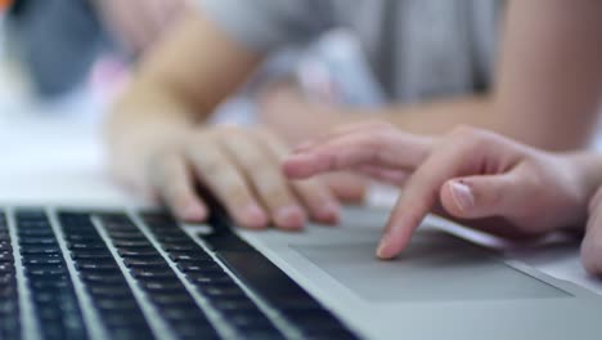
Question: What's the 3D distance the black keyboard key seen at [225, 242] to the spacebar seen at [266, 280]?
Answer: 2.8 in

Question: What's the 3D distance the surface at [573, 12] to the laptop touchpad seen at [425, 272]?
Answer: 9.5 in

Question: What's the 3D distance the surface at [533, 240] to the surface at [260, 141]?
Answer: 6.4 in

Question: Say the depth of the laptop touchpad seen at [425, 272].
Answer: 18.4 in

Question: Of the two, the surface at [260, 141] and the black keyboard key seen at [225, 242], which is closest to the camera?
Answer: The black keyboard key seen at [225, 242]

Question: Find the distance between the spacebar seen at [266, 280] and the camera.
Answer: 17.0 in

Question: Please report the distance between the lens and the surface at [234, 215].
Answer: 21.9 in

